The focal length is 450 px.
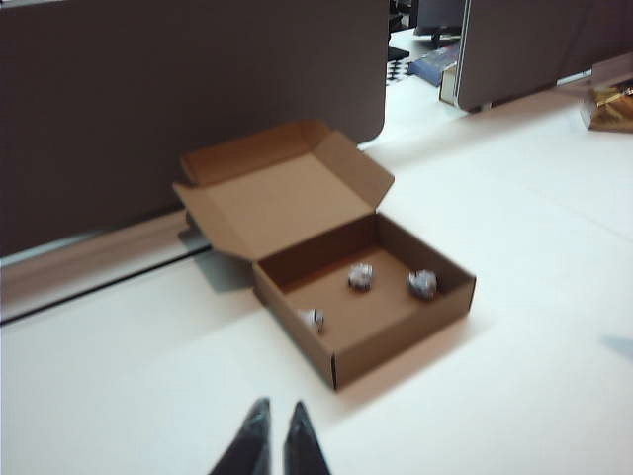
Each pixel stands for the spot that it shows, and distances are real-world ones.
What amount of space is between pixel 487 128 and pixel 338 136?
423mm

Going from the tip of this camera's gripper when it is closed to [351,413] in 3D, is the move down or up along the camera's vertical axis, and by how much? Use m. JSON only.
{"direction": "down", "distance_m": 0.142}

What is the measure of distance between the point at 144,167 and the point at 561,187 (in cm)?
69.6

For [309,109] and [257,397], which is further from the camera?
[309,109]

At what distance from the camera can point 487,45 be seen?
0.95m

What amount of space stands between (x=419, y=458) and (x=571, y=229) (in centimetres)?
44.9

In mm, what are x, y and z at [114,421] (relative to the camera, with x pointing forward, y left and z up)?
(471, 220, -190)

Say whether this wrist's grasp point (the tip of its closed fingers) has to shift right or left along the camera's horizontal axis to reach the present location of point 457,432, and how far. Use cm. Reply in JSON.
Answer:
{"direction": "right", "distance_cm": 13.9}

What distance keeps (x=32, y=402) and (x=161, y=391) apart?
0.468 feet

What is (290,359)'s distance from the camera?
0.52 meters

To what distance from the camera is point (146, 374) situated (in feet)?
1.69

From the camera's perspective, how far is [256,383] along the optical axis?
49.7 cm

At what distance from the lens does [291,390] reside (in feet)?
1.60

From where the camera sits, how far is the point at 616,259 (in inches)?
24.68

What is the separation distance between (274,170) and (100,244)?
0.985 ft

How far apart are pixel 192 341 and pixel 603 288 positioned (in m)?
0.53

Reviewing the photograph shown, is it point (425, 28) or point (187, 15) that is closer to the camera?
point (187, 15)

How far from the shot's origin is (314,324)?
54.3cm

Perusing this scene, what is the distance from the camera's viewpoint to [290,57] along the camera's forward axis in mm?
730

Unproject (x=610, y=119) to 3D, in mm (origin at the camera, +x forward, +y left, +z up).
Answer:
(931, -590, 247)

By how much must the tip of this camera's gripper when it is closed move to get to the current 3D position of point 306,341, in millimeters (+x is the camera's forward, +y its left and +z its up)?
(407, 12, -78)

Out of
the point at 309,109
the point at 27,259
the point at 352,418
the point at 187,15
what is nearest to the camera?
the point at 352,418

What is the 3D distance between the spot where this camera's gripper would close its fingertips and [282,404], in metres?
0.41

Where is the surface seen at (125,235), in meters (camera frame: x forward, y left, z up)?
(0.735, 0.326, 0.006)

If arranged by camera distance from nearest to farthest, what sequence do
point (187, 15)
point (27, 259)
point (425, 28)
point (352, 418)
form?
point (352, 418) → point (187, 15) → point (27, 259) → point (425, 28)

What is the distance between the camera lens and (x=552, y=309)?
0.56 metres

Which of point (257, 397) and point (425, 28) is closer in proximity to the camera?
point (257, 397)
